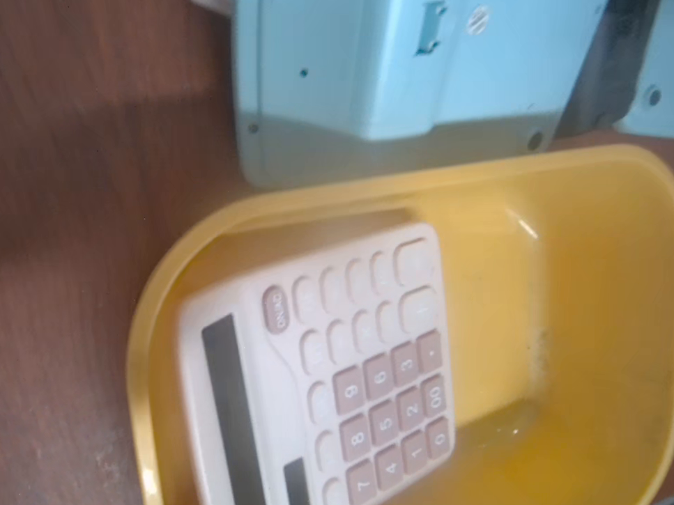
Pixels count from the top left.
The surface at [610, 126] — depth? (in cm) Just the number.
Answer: 28.4
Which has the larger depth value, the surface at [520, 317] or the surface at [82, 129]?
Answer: surface at [520, 317]
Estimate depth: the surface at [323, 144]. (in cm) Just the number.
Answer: 18.2
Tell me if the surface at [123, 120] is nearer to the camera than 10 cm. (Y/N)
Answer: N
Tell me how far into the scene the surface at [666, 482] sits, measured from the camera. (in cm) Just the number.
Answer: 38.8
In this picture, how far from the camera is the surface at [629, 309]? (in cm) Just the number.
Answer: 26.7
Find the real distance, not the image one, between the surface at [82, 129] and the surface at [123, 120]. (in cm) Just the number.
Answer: 1.6
